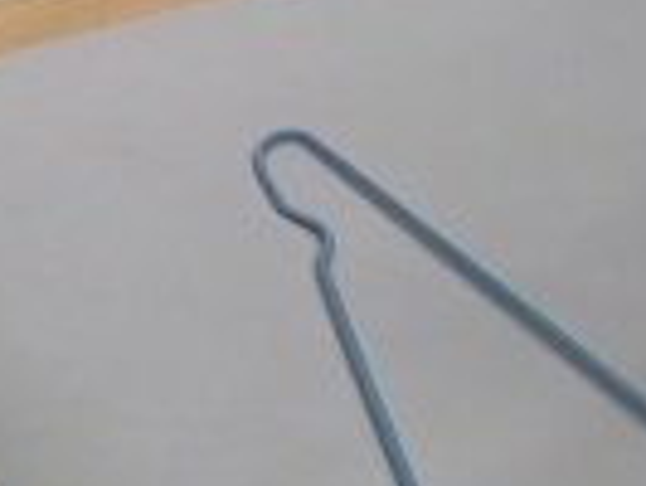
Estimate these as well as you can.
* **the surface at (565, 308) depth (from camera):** 40 cm
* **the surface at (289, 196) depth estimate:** 43 cm
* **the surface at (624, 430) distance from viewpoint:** 36 cm
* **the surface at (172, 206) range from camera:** 42 cm
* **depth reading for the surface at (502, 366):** 37 cm
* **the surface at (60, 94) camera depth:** 47 cm
